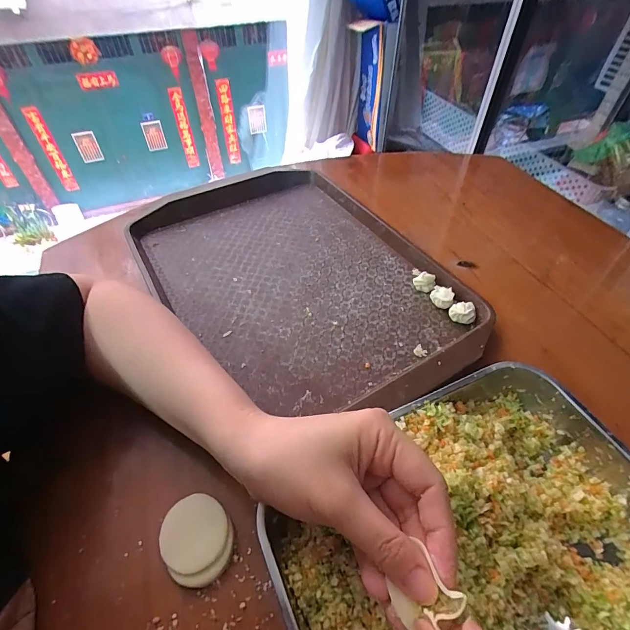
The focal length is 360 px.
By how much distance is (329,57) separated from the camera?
1.431 m

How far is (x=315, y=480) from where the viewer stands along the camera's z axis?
0.186 m

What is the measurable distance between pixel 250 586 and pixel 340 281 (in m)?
0.298

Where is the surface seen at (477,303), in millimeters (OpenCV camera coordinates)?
(174, -12, 385)

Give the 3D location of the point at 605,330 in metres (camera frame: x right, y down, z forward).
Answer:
(0.311, 0.016, 0.385)

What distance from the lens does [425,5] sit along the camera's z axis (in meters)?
1.436

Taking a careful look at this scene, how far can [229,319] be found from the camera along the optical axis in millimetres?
388

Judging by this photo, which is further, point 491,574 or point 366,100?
point 366,100

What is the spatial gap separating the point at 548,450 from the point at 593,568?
0.080m

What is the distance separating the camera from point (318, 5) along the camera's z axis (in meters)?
1.372

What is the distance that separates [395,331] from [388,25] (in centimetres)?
131.9

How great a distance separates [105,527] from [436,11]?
77.44 inches

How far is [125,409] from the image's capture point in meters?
0.291

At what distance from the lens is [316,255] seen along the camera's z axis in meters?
0.459

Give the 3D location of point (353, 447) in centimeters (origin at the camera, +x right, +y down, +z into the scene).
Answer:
(2.1, 7.3, 19.9)

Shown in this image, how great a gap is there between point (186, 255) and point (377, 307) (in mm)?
253

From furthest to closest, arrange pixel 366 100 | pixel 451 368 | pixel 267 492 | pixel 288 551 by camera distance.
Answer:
pixel 366 100
pixel 451 368
pixel 288 551
pixel 267 492

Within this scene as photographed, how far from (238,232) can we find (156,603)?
1.298ft

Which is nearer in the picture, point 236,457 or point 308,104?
point 236,457

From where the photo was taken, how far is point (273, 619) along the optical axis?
22.8 cm

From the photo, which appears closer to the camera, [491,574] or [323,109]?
[491,574]

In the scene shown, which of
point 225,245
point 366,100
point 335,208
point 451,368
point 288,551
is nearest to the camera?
point 288,551

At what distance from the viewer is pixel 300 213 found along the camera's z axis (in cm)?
53.1
